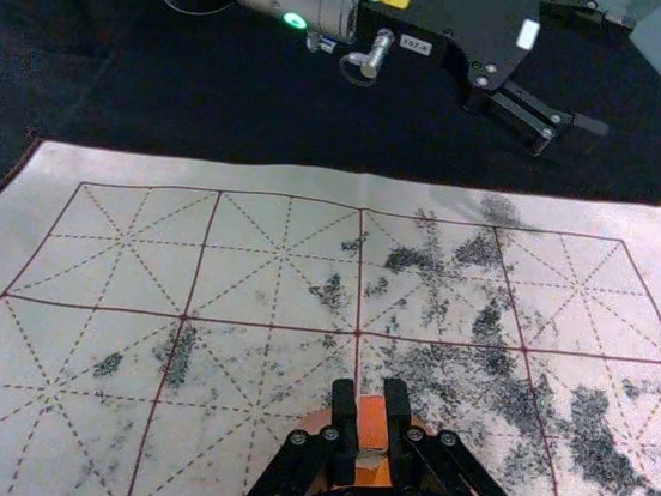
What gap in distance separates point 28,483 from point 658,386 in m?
0.325

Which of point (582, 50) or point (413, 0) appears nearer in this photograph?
point (413, 0)

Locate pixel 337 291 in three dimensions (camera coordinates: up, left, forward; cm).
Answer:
(-2.6, -0.4, 28.7)

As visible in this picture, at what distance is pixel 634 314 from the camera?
296 mm

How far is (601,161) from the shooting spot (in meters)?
0.401

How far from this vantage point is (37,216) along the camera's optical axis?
1.008 ft

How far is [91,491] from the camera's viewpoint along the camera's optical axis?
20.9 centimetres

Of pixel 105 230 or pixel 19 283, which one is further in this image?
pixel 105 230

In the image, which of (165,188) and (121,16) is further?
(121,16)

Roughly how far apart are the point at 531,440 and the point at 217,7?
1.027 feet

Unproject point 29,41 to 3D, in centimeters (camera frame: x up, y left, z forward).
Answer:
(32.0, 46.6, 73.6)

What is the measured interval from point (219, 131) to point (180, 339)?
0.188m

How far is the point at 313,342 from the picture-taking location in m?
0.265

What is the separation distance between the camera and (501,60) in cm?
24.0

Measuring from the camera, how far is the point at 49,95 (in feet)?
2.572

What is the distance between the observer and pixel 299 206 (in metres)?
0.330

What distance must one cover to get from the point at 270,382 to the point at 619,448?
0.605 ft
